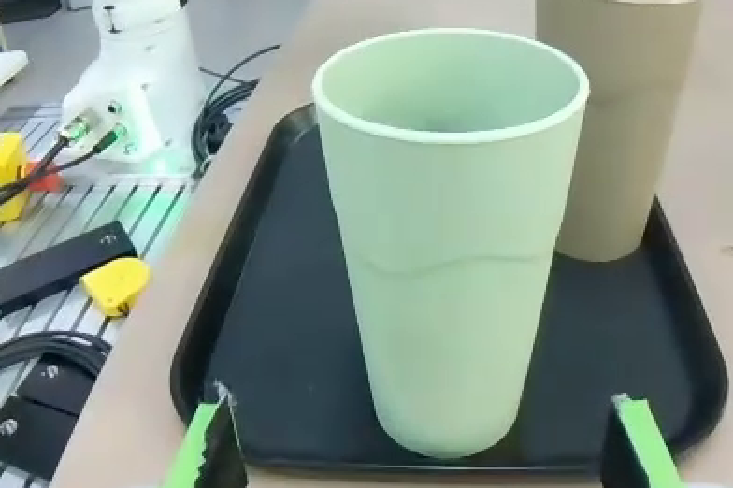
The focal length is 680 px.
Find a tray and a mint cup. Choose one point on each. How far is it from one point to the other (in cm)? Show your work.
Tray: at (272, 326), depth ≈ 34.6 cm
Mint cup: at (421, 165), depth ≈ 18.1 cm
Gap across the image ≈ 10.2 cm
Depth gap = 34.6 - 18.1 = 16.5 cm
Distance = √(gap across the image² + depth gap²) = √(10.2² + 16.5²) = 19.4 cm
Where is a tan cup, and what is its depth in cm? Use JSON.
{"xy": [621, 15], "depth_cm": 28.3}
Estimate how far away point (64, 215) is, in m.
0.69
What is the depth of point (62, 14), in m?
3.76
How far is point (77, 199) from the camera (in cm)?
71.7
